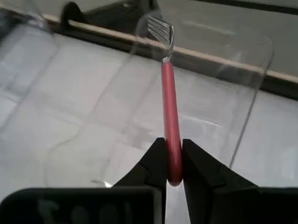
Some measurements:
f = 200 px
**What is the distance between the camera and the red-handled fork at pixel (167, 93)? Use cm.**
11.4 centimetres

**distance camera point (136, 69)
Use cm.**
37.4 centimetres

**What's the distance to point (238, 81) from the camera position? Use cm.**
32.8 centimetres

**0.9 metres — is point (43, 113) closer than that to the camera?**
Yep

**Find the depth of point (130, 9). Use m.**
0.452 metres

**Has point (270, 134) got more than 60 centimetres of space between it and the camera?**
Nope

